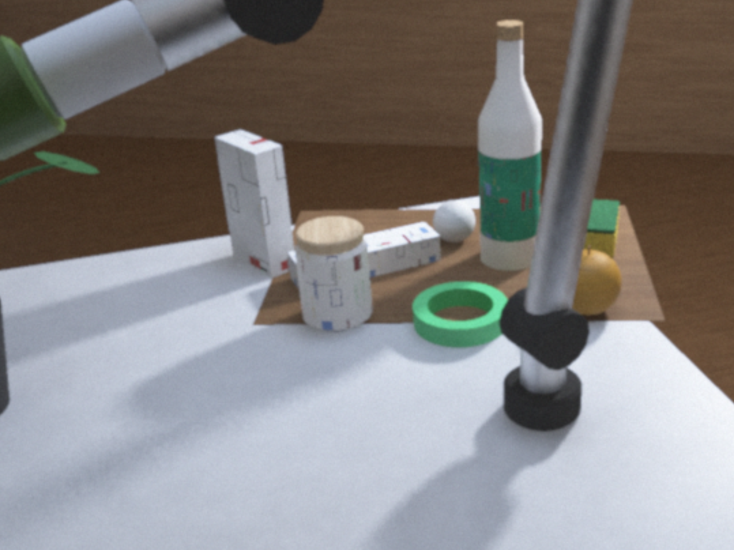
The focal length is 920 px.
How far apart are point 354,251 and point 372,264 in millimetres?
144

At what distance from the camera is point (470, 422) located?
0.881 meters

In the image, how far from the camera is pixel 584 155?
2.497 ft

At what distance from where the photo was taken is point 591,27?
2.379 ft

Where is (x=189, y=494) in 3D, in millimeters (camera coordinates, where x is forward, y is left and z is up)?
(823, 155, -194)

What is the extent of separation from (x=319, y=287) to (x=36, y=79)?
1.756 ft

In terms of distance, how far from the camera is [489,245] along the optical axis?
1151 mm

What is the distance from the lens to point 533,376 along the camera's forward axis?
2.785 feet

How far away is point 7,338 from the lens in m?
1.095

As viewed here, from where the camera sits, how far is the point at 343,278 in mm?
1015

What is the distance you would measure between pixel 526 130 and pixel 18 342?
634 mm

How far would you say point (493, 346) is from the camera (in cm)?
99.9

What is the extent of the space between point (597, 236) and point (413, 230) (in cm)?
23.6

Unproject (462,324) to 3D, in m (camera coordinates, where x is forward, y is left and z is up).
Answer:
(0.998, -0.104, -0.054)

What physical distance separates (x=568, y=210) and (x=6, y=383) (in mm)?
589

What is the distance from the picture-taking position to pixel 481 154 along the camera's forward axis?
43.67 inches

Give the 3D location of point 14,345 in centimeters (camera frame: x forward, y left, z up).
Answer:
(108.0, 39.9, -8.0)
